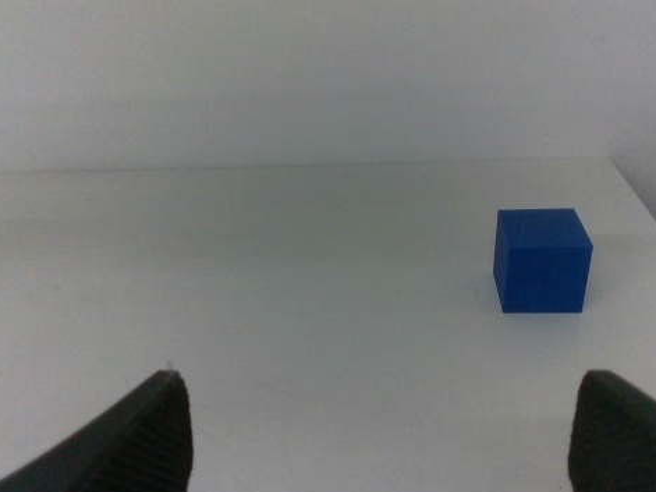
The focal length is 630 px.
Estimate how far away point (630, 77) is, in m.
0.585
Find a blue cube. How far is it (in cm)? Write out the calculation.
Location: (545, 244)
Opposite edges: (543, 209), (543, 311)
Apparent size = 311 - 209 = 102 px
True size ≈ 6.8 cm
Depth = focal length · true size / apparent size = 630 · 6.8 / 102 = 42.0 cm
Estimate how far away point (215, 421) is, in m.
0.349
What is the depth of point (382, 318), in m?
0.422
